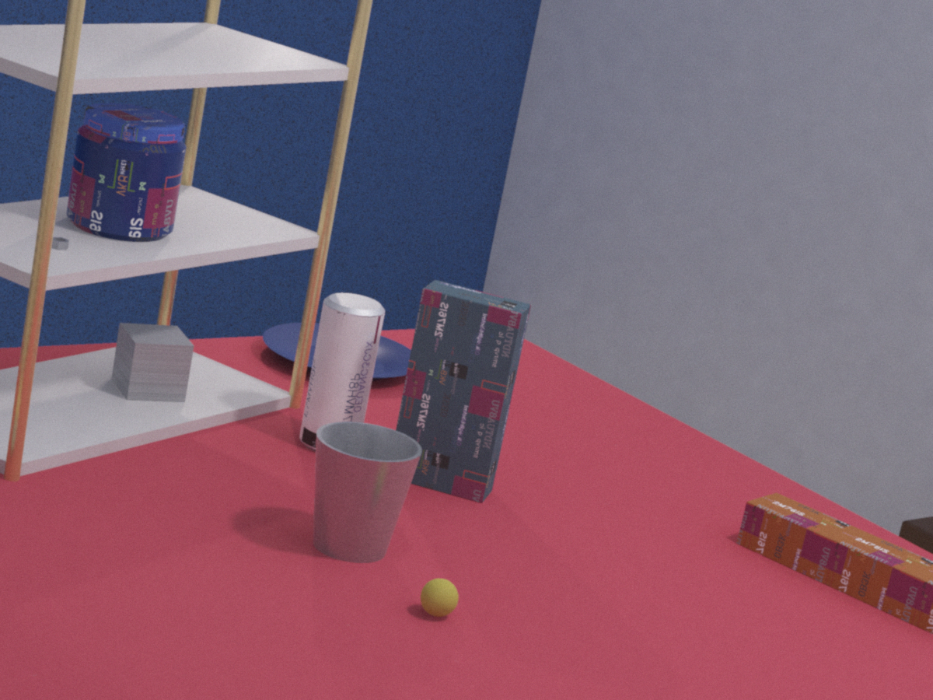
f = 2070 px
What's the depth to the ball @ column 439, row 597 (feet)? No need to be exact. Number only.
5
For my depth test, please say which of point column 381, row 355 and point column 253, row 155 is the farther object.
point column 253, row 155
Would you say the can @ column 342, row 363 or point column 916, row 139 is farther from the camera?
point column 916, row 139
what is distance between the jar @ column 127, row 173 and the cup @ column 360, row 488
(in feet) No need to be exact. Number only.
1
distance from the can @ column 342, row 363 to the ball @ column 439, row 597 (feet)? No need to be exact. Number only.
1
